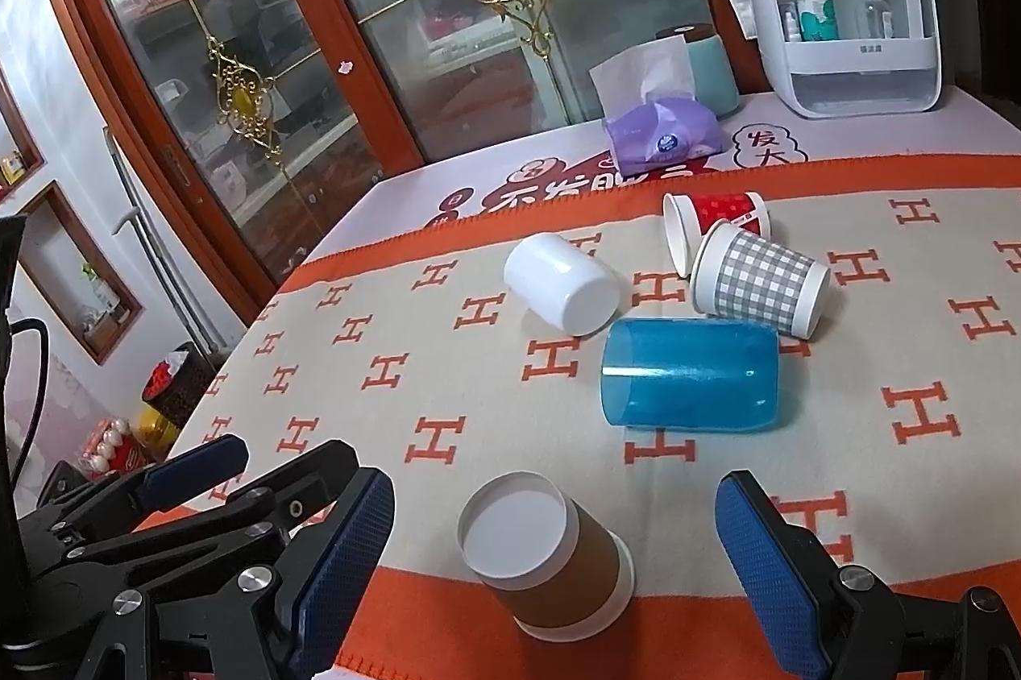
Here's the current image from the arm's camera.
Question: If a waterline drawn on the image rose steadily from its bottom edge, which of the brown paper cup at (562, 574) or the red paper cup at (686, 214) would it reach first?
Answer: the brown paper cup

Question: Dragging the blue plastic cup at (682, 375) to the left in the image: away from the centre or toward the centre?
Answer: toward the centre

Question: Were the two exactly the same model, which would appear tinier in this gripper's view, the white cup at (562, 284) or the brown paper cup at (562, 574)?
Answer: the white cup

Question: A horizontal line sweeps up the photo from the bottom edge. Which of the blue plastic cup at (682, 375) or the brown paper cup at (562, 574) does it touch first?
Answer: the brown paper cup

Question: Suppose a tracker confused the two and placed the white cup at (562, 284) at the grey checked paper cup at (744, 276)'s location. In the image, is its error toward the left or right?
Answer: right

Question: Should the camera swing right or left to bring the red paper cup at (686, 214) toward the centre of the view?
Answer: right

